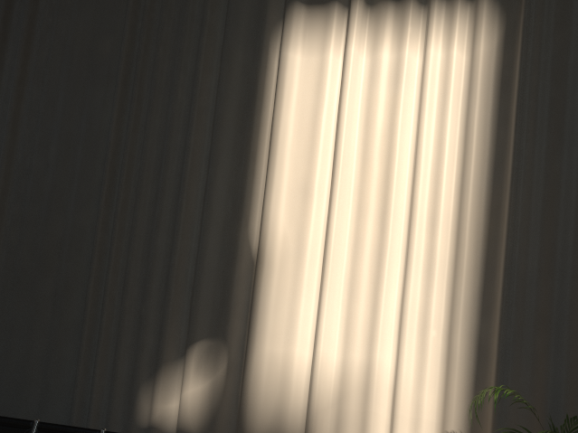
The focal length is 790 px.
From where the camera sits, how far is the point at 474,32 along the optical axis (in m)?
6.24

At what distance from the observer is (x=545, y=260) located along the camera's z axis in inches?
222

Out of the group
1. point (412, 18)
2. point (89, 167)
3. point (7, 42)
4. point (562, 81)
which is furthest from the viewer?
point (7, 42)

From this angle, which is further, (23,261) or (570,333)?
(23,261)

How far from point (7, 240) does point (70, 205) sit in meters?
0.72

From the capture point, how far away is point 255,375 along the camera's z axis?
6231mm

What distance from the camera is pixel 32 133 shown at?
7.64 meters

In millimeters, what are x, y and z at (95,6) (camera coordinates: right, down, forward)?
(-1771, -1915, 7671)

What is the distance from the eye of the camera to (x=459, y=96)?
244 inches

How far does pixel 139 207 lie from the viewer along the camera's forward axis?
22.9 ft

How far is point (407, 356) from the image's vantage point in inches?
230

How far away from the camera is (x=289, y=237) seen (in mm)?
6451

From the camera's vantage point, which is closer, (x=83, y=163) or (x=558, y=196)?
(x=558, y=196)

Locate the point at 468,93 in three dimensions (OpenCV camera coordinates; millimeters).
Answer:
(1382, -944, 6168)

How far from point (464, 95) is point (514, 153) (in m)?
0.67

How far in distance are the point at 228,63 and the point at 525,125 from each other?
2.56 m

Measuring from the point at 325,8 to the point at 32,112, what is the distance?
2.93 meters

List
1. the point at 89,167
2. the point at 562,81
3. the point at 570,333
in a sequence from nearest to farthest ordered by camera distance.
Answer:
the point at 570,333, the point at 562,81, the point at 89,167

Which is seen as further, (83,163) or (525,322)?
(83,163)

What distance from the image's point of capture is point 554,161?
5774 millimetres

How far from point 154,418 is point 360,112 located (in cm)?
301

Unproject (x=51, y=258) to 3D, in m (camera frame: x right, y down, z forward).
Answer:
(-2.12, 0.39, 7.25)

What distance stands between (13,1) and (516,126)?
507 cm
